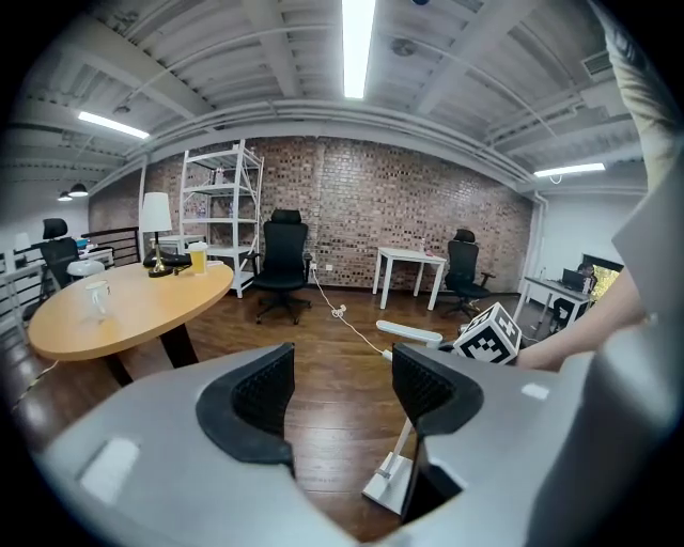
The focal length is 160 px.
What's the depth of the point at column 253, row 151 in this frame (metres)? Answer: 1.91 m.
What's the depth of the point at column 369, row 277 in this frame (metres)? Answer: 2.52 m.
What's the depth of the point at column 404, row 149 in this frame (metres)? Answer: 2.05 m.
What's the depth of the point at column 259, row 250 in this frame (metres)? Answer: 2.32 m.
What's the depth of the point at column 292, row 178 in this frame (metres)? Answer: 2.10 m.
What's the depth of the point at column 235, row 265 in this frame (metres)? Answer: 1.77 m.
